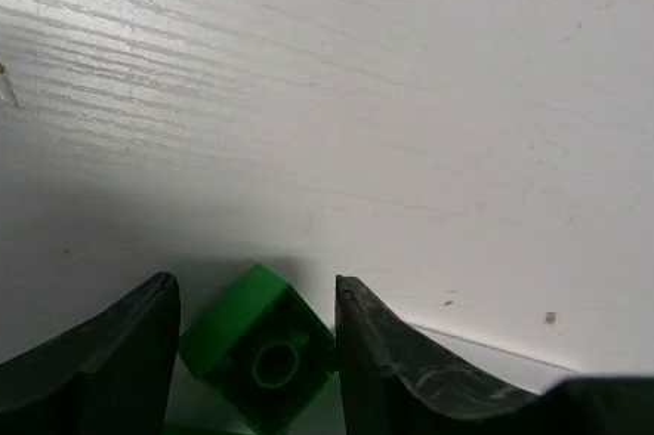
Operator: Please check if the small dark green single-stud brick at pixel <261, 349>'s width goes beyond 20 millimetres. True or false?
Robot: True.
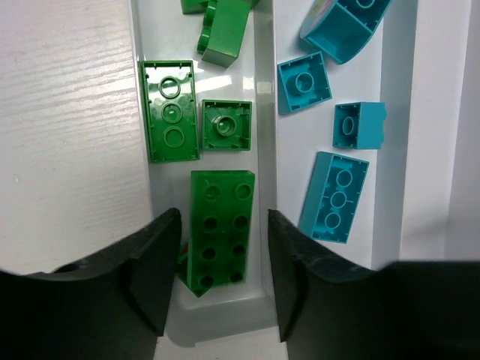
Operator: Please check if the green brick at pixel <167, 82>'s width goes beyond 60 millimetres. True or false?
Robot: False.
